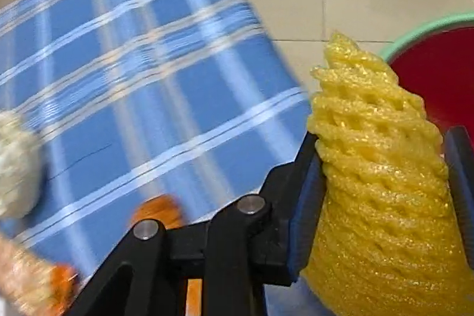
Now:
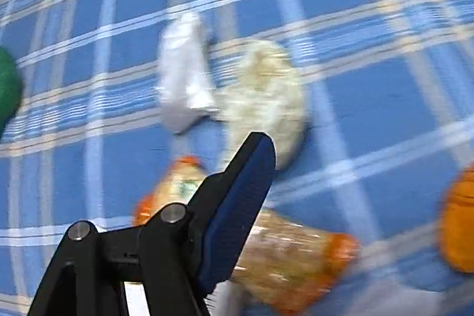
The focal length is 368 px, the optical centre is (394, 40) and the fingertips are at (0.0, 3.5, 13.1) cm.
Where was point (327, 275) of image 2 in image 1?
[56, 298]
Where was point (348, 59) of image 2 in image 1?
[76, 114]
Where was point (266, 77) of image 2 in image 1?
out of view
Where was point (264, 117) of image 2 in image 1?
out of view
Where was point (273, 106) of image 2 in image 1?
out of view
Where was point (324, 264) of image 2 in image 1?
[52, 290]
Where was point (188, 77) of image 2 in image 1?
out of view
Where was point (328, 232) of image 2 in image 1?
[54, 265]
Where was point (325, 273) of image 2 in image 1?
[54, 297]
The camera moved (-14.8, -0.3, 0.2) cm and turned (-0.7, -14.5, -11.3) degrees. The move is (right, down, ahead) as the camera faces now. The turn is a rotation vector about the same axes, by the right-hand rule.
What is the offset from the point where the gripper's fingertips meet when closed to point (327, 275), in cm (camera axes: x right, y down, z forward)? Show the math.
In image 1: (56, 298)
Lens distortion: too large to triangulate
Estimated depth ~ 14.0 cm
Right of the camera ~ -3.0 cm
Down from the camera ~ 10.7 cm
Offset = (right, down, depth) - fingertips = (-3.0, 10.7, 14.0) - (0.0, 3.5, 13.1) = (-3.0, 7.2, 0.9) cm
Would closing now pinch that exact spot? no
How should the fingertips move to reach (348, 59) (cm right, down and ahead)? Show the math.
In image 1: (76, 114)
Lens distortion: too large to triangulate
Estimated depth ~ 22.9 cm
Right of the camera = (x - centre x) * depth / focal length = (348 - 394) * 22.9 / 368 = -2.9 cm
Down from the camera = (y - centre y) * depth / focal length = (59 - 40) * 22.9 / 368 = 1.2 cm
Offset = (right, down, depth) - fingertips = (-2.9, 1.2, 22.9) - (0.0, 3.5, 13.1) = (-2.9, -2.3, 9.8) cm
Would closing now pinch that exact spot? no
